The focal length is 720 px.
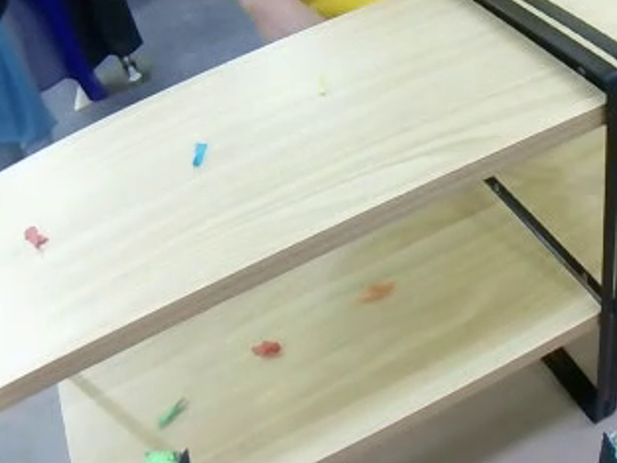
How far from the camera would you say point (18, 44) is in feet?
7.88

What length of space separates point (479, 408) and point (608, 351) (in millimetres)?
157

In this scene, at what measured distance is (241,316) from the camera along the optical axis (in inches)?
22.21

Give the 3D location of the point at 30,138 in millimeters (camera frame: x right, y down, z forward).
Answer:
(-1081, -364, 2630)

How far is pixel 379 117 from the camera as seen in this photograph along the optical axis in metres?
0.39

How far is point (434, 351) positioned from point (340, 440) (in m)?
0.09

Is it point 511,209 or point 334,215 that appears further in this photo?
point 511,209

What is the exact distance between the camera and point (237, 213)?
14.39 inches

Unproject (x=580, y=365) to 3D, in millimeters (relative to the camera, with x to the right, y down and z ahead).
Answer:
(251, 124, 621)

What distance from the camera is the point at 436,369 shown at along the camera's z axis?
1.569 feet

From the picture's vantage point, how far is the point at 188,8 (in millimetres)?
3213

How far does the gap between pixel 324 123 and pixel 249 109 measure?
0.184ft

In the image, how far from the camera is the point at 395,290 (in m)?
0.54

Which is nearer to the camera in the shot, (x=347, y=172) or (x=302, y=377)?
(x=347, y=172)

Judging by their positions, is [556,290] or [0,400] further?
[556,290]

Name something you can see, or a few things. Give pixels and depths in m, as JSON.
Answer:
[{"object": "shelves", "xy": [343, 162], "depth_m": 0.372}]

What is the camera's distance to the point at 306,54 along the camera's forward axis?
1.509 feet

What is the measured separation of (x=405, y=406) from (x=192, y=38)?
2.74 m
